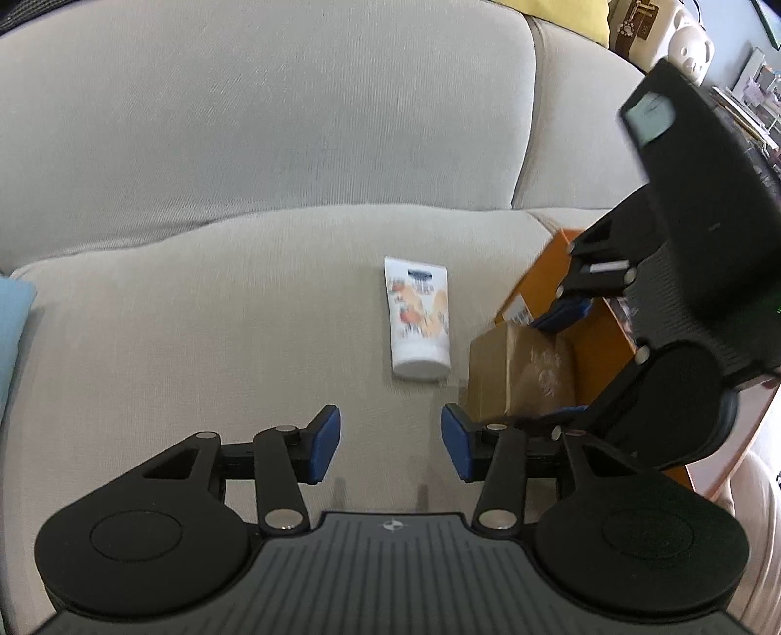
How wide is the white printed tube from the gripper's point of view? A rough figure will do. Reply in plain English.
Answer: The real-world width of the white printed tube is close to 0.04 m.
Which one is closer to the lens, the beige sofa backrest or the orange box, in this image? Reply in plain English.
Answer: The beige sofa backrest and the orange box differ in depth, and the closer of them is the orange box.
